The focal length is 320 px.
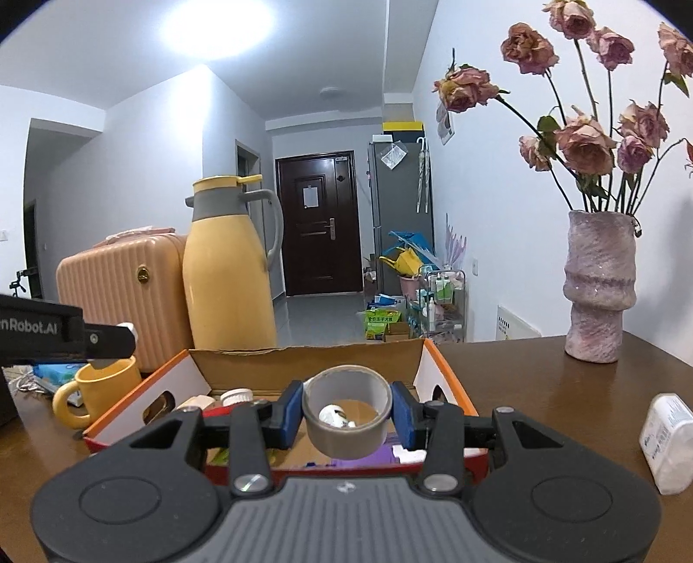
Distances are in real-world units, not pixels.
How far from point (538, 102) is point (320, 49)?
8.217ft

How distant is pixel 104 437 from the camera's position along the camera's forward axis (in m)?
0.216

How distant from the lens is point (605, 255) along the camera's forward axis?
358 mm

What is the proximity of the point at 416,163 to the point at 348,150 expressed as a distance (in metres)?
1.957

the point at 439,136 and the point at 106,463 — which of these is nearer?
the point at 106,463

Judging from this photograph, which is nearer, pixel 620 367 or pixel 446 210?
pixel 620 367

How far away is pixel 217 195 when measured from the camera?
43.0 cm

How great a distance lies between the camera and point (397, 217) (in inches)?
113.93

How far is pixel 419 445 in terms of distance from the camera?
0.095m

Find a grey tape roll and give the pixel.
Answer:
[347, 412]

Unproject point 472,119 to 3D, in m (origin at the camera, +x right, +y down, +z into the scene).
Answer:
(0.675, -1.049, 1.424)

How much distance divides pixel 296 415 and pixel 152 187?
319.2cm

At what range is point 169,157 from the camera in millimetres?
2378

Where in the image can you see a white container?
[669, 442]

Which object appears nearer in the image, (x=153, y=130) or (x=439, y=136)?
(x=439, y=136)

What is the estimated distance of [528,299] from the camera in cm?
111.9

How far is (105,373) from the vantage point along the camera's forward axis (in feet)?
1.197

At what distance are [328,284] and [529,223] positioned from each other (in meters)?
3.909

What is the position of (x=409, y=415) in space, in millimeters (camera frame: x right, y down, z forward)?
(21, 34, 101)
